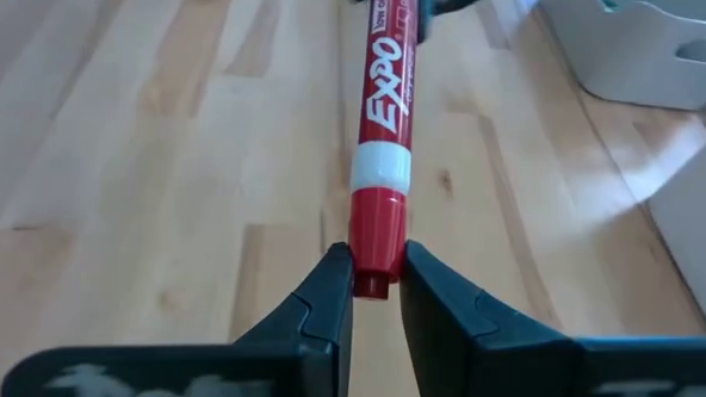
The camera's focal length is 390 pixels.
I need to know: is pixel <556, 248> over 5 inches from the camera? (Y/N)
Y
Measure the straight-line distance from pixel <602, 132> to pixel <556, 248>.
5.3 inches
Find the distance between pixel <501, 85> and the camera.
13.3 inches
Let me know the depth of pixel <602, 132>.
12.7 inches
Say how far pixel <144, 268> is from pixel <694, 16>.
20.7 inches
